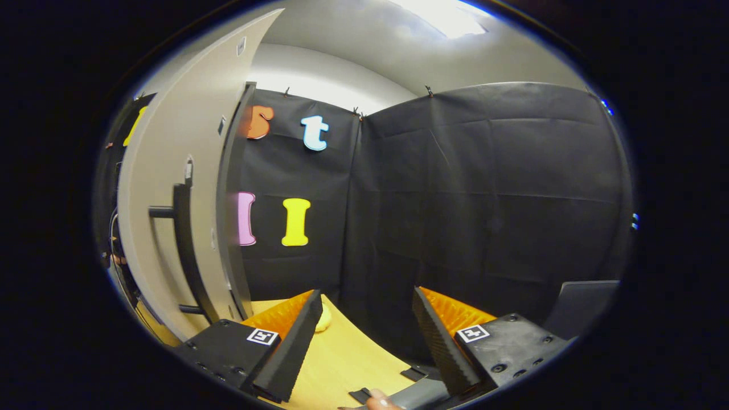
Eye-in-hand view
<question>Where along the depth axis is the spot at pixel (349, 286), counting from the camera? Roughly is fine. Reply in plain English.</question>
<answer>Along the camera's viewing axis, the spot at pixel (349, 286) is 108 centimeters out.</answer>
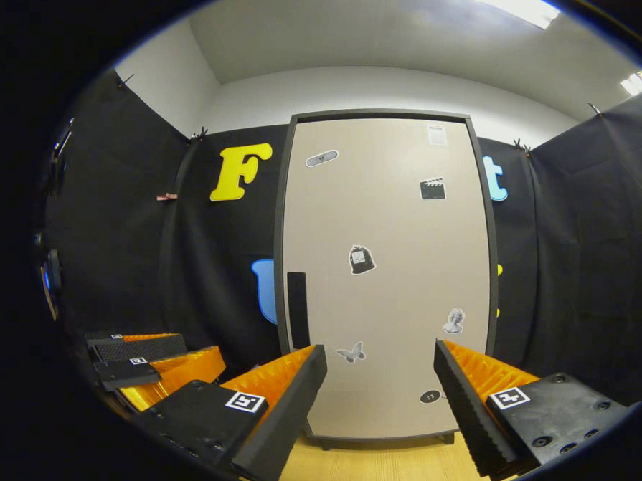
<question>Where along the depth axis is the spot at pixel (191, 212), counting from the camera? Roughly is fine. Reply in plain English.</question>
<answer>Along the camera's viewing axis, the spot at pixel (191, 212) is 101 centimeters out.</answer>
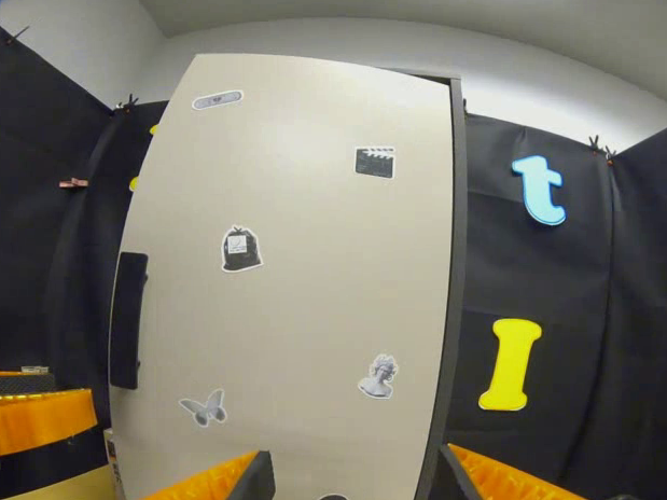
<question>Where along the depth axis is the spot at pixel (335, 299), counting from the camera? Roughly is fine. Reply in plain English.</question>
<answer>Along the camera's viewing axis, the spot at pixel (335, 299) is 31 centimeters out.</answer>
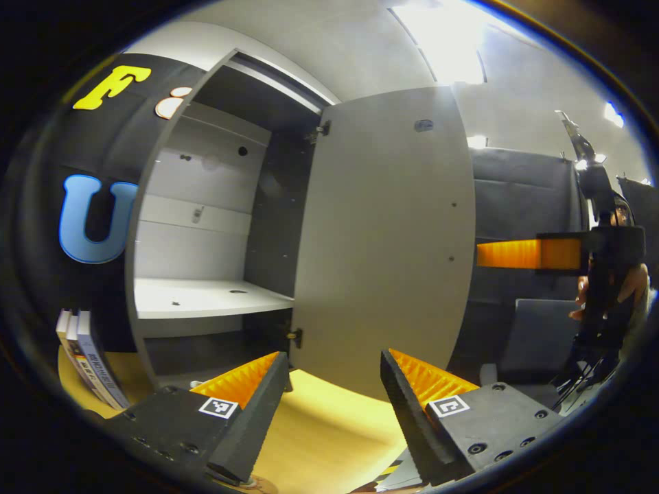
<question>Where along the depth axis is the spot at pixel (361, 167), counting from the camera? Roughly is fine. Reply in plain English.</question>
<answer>Along the camera's viewing axis, the spot at pixel (361, 167) is 43 centimeters out.</answer>
